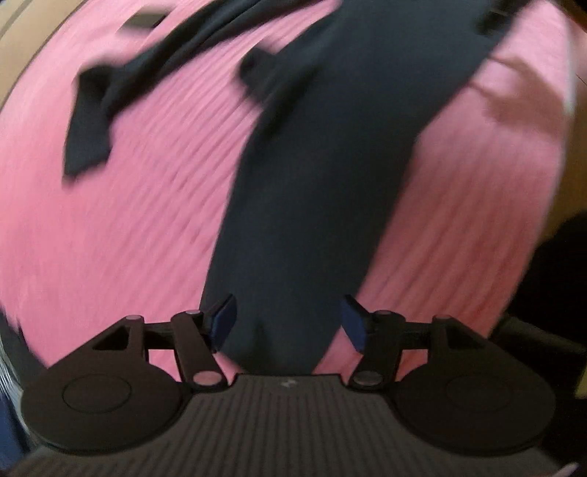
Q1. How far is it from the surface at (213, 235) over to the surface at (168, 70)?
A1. 26.0 cm

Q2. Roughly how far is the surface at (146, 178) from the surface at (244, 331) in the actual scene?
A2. 20.5 cm

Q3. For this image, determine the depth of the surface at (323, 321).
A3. 20.1 cm

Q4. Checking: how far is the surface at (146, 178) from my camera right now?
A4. 27.9 cm

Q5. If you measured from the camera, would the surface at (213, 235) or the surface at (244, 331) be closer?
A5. the surface at (244, 331)

